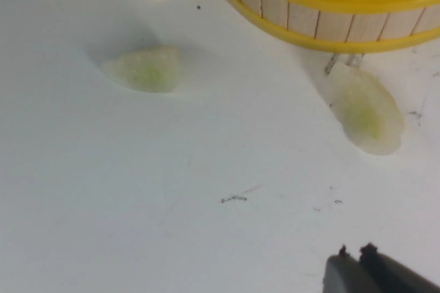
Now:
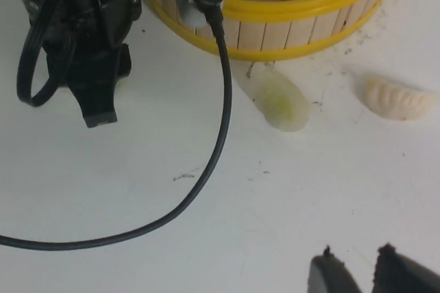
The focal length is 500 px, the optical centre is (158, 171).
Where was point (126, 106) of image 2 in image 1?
[169, 99]
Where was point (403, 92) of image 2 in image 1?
out of view
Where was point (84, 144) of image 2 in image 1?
[120, 148]
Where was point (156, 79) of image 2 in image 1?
[209, 71]
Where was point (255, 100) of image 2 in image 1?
[332, 105]
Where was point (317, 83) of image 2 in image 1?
[417, 86]
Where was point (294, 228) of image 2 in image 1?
hidden
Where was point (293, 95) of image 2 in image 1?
[382, 108]
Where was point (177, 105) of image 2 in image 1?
[232, 107]
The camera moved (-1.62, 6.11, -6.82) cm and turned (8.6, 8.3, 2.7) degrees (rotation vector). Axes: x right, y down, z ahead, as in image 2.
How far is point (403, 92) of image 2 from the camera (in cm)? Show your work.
In image 1: out of view, so can't triangulate
Estimated depth ≈ 36.8 cm
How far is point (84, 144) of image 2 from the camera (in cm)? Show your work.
In image 1: (120, 148)
Lens distortion: small
Corrected for the turn = (120, 148) rotated by (-8.6, -8.3, -2.7) degrees = (46, 227)
Shift in y = 227 − 144 = 83 px
Pixels from centre = 227 − 171 = 56 px
Depth = (focal length × move down − pixels from centre × move ahead) / shift = (500 × 6.11 − 56 × (-6.82)) / 83 = (3055 − (-381.92)) / 83 = 3436.92 / 83 = 41.4 cm
